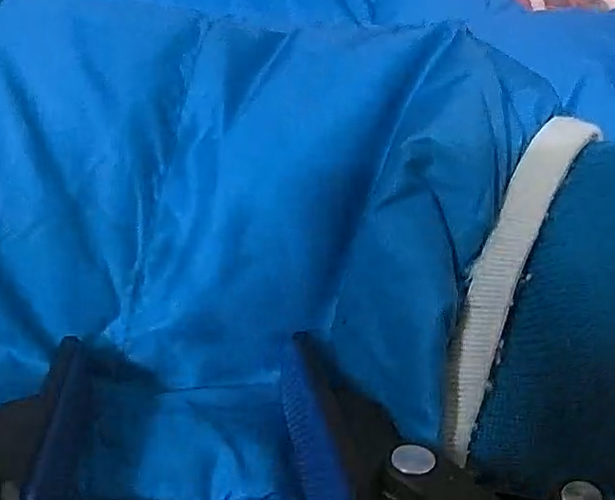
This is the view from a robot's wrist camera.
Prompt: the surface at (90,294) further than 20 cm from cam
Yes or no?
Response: No

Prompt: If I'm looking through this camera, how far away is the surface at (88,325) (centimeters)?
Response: The camera is 11.2 cm from the surface at (88,325).

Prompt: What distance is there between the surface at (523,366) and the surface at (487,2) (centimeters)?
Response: Somewhere around 15.1 cm.

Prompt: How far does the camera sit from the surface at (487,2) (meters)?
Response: About 0.200 m from the camera.

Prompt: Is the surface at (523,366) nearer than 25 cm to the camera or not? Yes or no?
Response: Yes

